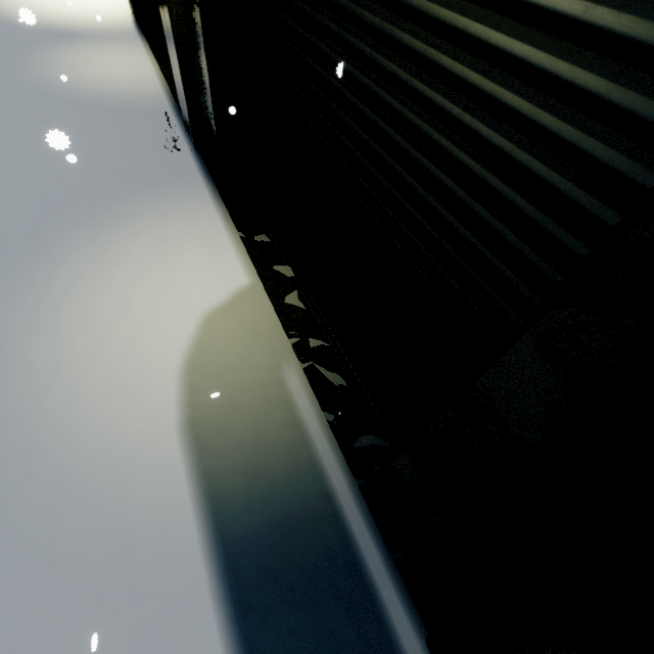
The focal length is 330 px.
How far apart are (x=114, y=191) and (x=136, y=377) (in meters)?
3.23

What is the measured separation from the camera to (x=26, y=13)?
96.2 inches

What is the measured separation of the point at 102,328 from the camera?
11.1 feet

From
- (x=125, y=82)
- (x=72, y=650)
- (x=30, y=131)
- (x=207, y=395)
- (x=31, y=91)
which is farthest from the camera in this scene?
(x=125, y=82)

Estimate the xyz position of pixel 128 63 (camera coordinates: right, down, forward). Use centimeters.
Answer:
(-468, -620, 770)

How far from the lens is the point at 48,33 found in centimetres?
827

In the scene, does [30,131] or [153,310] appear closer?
[153,310]

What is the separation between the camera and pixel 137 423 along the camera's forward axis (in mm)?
2859

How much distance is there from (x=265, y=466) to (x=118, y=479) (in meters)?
1.15

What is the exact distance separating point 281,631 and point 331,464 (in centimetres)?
112

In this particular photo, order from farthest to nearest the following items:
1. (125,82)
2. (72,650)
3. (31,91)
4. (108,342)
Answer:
(125,82) > (31,91) > (108,342) > (72,650)

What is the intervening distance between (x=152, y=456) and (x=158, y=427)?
0.24 m

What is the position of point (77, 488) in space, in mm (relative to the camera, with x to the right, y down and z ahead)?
(-1931, 1252, 2527)

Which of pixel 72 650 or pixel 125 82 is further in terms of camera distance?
pixel 125 82

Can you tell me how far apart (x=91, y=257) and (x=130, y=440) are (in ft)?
8.09

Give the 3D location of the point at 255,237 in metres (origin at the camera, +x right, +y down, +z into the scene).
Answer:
(-1.03, -1.30, 4.74)

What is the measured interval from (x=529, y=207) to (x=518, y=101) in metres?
0.40

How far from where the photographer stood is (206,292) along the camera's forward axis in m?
3.85

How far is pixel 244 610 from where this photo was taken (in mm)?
2221

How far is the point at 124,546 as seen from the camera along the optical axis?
2355mm

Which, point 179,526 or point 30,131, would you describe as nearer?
point 179,526

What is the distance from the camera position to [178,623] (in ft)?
7.04

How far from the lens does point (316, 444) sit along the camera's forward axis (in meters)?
2.95
